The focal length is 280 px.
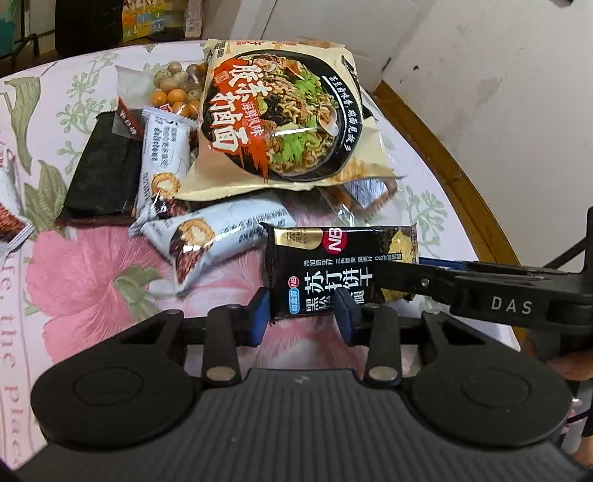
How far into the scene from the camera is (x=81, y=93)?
0.660ft

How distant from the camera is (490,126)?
1073 mm

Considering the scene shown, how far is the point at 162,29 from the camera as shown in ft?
3.77

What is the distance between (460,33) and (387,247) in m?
1.57

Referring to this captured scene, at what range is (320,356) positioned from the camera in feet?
0.52

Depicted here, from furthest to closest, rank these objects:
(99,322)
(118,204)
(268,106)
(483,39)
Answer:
(483,39), (268,106), (118,204), (99,322)

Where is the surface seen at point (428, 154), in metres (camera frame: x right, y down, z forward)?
(0.735, -0.429, 1.418)

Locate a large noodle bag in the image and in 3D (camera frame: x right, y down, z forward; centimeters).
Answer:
(282, 115), at (-1.2, -7.6, 17.5)

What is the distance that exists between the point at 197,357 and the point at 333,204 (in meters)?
0.15

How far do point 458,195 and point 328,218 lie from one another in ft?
4.52

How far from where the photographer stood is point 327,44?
0.749 ft

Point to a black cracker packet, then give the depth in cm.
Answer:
(334,256), 16.4 cm

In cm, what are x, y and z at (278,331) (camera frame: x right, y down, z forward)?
(-1.3, 6.2, 16.1)

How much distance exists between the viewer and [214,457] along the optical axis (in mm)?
35

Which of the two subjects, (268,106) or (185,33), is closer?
(268,106)

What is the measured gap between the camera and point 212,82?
7.31 inches

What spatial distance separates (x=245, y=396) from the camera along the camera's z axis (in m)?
0.05

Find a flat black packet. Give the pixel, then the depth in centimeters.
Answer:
(104, 174), 15.3 centimeters

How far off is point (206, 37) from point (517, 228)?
1.91 metres

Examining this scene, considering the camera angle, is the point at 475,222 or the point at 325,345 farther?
the point at 475,222
